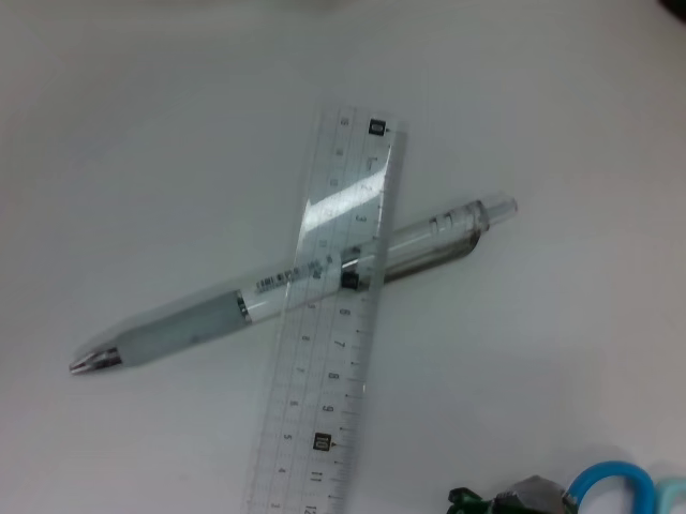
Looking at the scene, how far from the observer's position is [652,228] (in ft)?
0.726

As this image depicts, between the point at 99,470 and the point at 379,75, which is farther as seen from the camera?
the point at 379,75

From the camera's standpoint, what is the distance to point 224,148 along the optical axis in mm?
222

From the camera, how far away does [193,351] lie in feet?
0.679

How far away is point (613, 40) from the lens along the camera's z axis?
0.236 meters

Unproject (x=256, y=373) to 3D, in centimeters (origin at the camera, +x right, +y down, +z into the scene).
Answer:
(-3.0, 3.6, 20.6)

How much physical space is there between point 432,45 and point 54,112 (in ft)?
0.437

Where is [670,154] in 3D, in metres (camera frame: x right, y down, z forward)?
(0.111, -0.036, 0.227)

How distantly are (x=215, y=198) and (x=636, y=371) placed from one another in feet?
0.487

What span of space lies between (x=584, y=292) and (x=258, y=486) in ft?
0.399

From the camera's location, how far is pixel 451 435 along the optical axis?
205mm

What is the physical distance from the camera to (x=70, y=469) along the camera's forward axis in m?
0.198

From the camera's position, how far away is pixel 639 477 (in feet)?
0.649

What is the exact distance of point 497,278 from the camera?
0.708 feet

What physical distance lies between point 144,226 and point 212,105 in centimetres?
4.8

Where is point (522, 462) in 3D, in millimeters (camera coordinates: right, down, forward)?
(54, 64, 204)

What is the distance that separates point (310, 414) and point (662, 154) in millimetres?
150

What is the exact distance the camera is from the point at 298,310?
208 mm

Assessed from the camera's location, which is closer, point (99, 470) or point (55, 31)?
point (99, 470)
